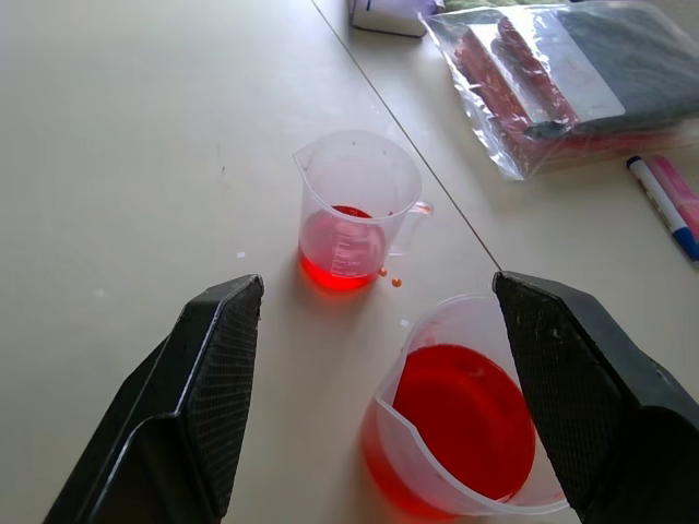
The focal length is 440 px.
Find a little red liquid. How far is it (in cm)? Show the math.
Position in the image: (341, 251)
Edges: (299, 242), (381, 264)
Size in the image = sqrt((381 - 299)^2 + (264 - 242)^2) = 85 px
Physical size ≈ 5.7 cm
Depth = focal length * physical size / size in the image = 440 * 5.7 / 85 = 29.5 cm
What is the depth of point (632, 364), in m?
0.06
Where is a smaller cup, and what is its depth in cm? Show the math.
Position in the image: (363, 185)
Edges: (360, 131), (369, 283)
Size in the image = sqrt((369 - 360)^2 + (283 - 131)^2) = 152 px
Physical size ≈ 10.4 cm
Depth = focal length * physical size / size in the image = 440 * 10.4 / 152 = 30.1 cm
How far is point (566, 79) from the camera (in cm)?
40.8
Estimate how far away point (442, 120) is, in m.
0.44
